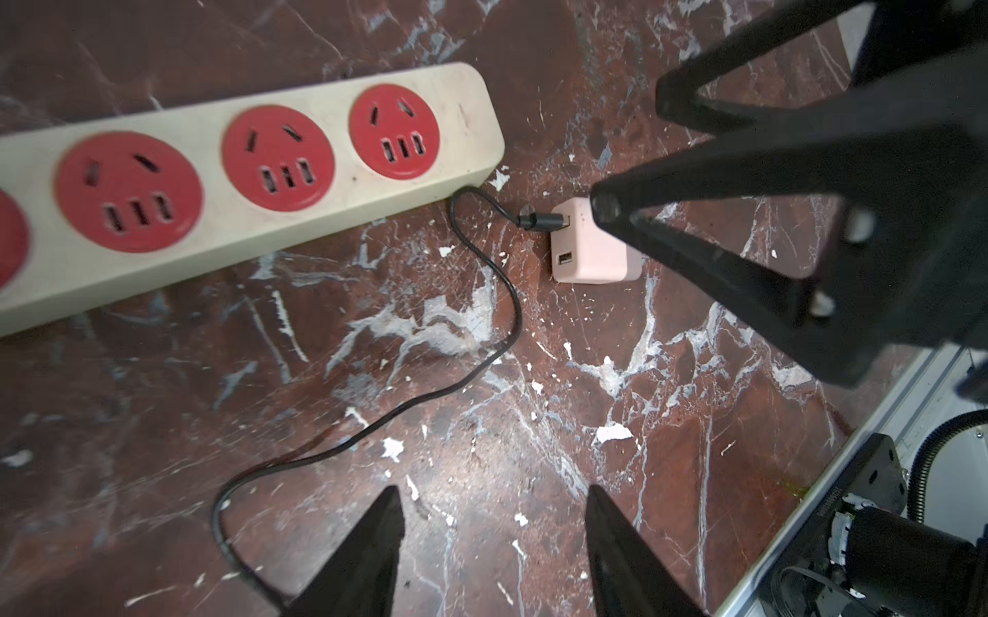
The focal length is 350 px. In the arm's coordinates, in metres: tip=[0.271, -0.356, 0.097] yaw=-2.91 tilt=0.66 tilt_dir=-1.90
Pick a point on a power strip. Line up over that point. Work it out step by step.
Power strip: pixel (108, 251)
Going straight down, the gripper lands at: (426, 428)
Error right in the image ~ -0.109 m
Error up in the image ~ 0.069 m
Image right, in the arm's axes = (cos(yaw), sin(yaw)) = (cos(-2.91), sin(-2.91)) = (-0.973, -0.230)
Image up, in the arm's axes = (-sin(yaw), cos(yaw)) = (0.230, -0.973)
Move = error right * image right + error up * image up = -0.109 * (-0.973, -0.230) + 0.069 * (0.230, -0.973) = (0.122, -0.042) m
Target = tip + move = (0.271, -0.356) + (0.122, -0.042) = (0.393, -0.398) m
Length of the move = sqrt(0.122**2 + (-0.042)**2) = 0.129 m
Lined up before the move (within 0.02 m)? 0.129 >= 0.02, so no
